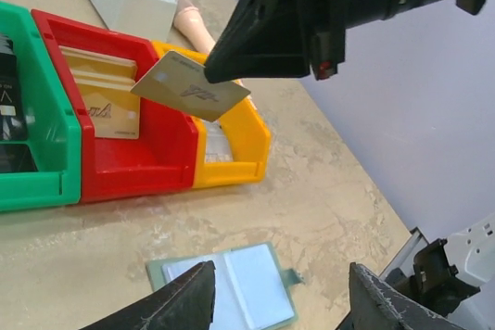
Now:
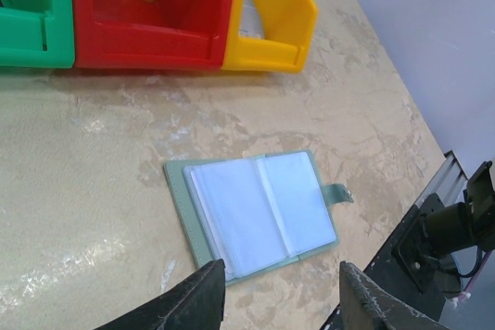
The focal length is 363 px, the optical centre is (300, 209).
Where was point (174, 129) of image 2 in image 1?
[156, 235]
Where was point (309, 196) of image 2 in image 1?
[268, 280]
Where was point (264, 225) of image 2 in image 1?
[228, 307]
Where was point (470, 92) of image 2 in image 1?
[423, 176]
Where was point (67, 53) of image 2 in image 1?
[75, 194]
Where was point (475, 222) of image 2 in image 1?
[421, 293]
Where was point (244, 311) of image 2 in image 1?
out of view
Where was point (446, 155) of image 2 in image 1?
[412, 231]
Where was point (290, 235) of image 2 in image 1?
[252, 314]
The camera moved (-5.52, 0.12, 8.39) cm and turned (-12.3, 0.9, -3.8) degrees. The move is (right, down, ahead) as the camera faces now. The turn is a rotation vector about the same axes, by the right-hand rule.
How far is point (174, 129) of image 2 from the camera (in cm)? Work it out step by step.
Match in image 1: (156, 235)
Lens distortion: small
Without the rotation = (156, 235) rotated by (12.3, -0.9, 3.8) degrees = (149, 147)
Parallax in x = 149 - 174 = -25 px
Pixels from centre = 149 - 300 = -151 px
Depth = (focal length * move right - pixels from centre * move ahead) / parallax = (363 * (-5.52) - (-151) * 8.39) / (-25) = (-2003.76 - (-1266.89)) / (-25) = -736.87 / (-25) = 29.5 cm
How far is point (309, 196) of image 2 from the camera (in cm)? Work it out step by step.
Match in image 1: (268, 280)
Lens distortion: small
Without the rotation = (268, 280) rotated by (12.3, -0.9, 3.8) degrees = (261, 199)
Parallax in x = 261 - 309 = -48 px
Pixels from centre = 261 - 300 = -39 px
Depth = (focal length * move right - pixels from centre * move ahead) / parallax = (363 * (-5.52) - (-39) * 8.39) / (-48) = (-2003.76 - (-327.21)) / (-48) = -1676.55 / (-48) = 34.9 cm
